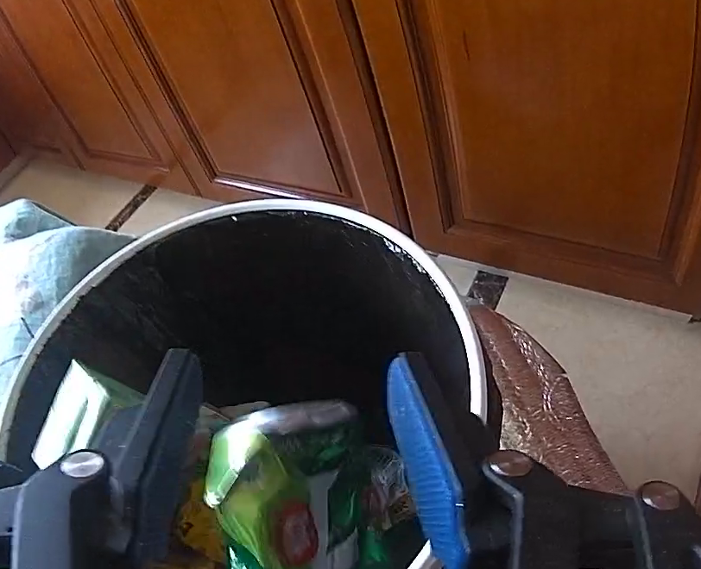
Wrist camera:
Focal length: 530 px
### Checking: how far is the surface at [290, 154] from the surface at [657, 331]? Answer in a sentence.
The distance from the surface at [290, 154] to the surface at [657, 331] is 58.1 centimeters.

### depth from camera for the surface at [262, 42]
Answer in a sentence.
The distance from the camera to the surface at [262, 42] is 60.1 centimeters.

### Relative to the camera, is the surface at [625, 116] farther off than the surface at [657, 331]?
No

